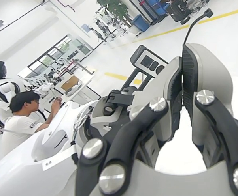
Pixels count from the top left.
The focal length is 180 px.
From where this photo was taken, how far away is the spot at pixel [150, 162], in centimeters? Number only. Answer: 9.0
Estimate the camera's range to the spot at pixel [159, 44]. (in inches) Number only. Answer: 142.8
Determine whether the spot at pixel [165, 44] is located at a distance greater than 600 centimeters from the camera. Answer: no
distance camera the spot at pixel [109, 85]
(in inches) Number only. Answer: 164.0
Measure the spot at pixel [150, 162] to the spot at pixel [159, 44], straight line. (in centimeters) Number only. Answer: 380.7
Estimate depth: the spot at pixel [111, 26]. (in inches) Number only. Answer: 248.6
